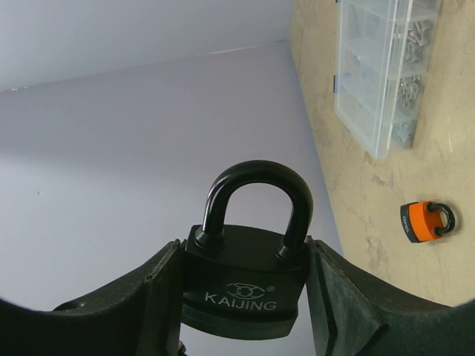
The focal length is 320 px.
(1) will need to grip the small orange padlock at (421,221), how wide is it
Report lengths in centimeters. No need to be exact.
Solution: Just about 4 centimeters.
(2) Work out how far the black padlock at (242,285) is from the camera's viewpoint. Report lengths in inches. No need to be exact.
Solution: I'd say 5 inches.
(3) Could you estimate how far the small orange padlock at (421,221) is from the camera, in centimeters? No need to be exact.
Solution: I'd say 34 centimeters.
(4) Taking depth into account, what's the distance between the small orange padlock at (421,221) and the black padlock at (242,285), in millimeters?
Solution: Around 285 millimeters, point to point.
